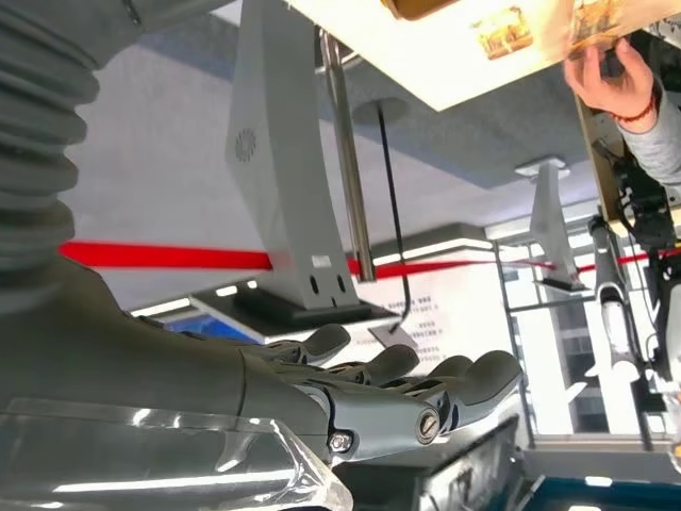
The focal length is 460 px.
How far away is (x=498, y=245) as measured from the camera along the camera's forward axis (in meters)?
5.234

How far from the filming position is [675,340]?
1497 millimetres

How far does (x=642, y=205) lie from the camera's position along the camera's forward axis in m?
1.687

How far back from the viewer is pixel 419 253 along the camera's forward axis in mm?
5162

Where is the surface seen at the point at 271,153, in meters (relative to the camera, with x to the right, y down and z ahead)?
(-0.173, -0.263, 1.208)

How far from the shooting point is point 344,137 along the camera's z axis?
1.690 m

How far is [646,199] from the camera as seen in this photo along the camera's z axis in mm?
1684

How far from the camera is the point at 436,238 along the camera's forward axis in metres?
5.170

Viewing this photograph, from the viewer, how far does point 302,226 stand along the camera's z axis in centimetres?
120.3

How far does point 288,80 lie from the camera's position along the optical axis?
4.369 feet
